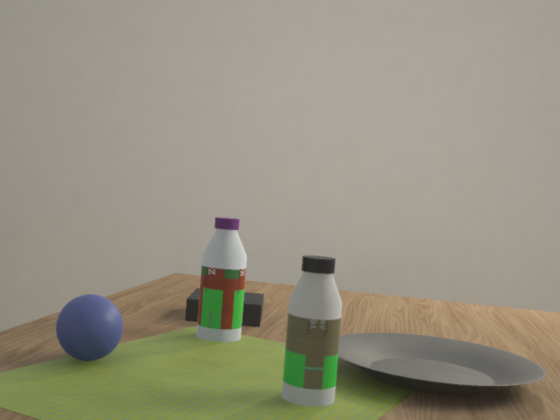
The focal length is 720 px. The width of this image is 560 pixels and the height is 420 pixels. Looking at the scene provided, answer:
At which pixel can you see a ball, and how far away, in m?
(89, 327), 0.691 m

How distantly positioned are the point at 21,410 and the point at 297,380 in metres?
0.233

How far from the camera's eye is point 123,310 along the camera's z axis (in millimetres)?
1011

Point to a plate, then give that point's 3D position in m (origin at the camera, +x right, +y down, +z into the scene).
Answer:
(437, 363), at (0.178, 0.174, 0.826)

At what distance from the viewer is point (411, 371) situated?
77.9cm

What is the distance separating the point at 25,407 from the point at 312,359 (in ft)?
0.794

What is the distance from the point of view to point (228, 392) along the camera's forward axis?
2.151ft

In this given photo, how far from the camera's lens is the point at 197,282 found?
4.426ft

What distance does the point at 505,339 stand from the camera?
40.75 inches

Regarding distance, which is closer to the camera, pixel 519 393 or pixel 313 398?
pixel 313 398

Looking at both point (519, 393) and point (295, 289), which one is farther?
point (519, 393)

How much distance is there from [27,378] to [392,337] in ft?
1.420

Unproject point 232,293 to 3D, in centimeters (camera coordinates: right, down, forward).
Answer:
(-5.6, 10.1, 86.3)

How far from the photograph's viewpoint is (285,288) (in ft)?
4.486

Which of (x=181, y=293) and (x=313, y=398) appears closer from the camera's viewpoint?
(x=313, y=398)

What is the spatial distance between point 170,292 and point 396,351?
1.586ft

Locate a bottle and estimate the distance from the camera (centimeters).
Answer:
(222, 284), 85.8 centimeters

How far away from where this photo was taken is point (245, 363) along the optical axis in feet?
2.511

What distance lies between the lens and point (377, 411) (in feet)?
2.094

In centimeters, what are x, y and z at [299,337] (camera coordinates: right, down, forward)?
(1.7, 11.2, 63.7)
